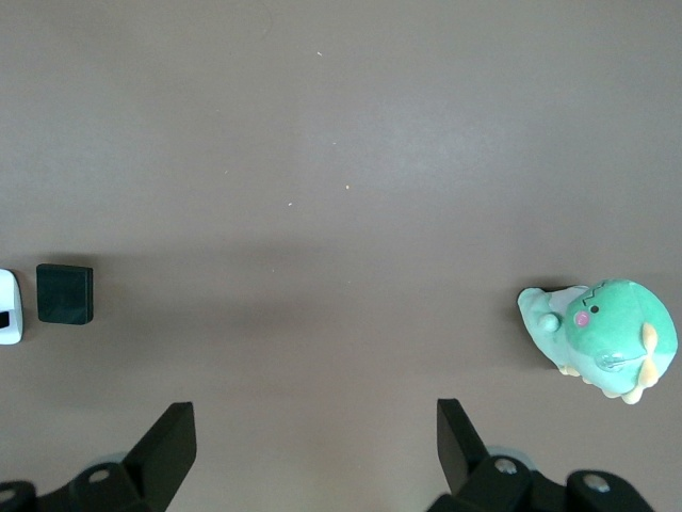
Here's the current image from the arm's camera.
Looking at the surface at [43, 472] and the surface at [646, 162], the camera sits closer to the surface at [646, 162].
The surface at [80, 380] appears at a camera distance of 622 mm.
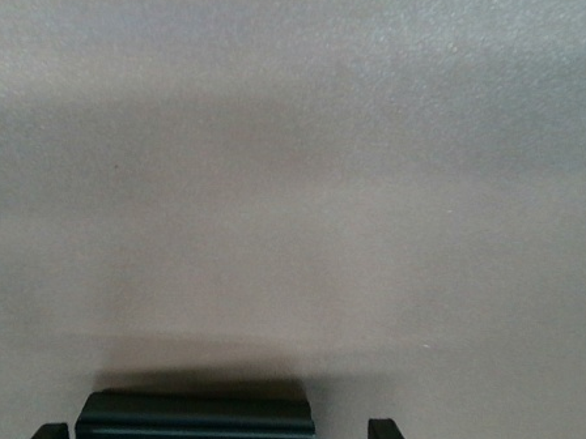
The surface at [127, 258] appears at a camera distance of 144 mm.
